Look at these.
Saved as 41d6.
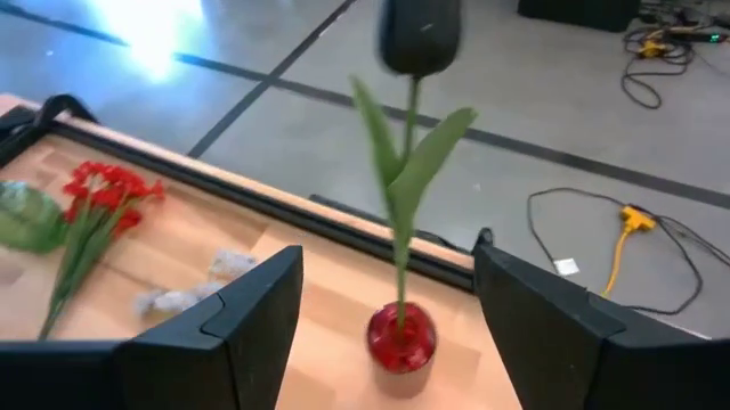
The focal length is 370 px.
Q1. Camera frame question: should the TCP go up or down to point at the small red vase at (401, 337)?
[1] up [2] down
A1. [2] down

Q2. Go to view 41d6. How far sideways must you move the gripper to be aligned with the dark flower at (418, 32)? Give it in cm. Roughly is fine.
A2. 1 centimeter right.

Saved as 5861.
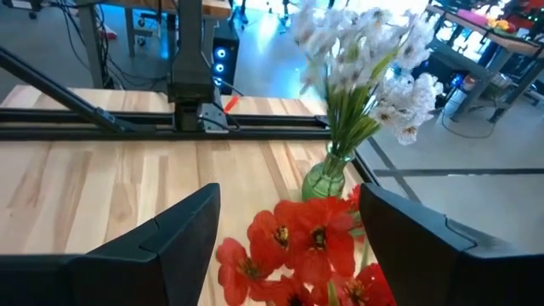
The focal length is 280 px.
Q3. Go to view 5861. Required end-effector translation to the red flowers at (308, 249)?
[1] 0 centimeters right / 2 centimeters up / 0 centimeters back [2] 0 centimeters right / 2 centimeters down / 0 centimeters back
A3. [2] 0 centimeters right / 2 centimeters down / 0 centimeters back

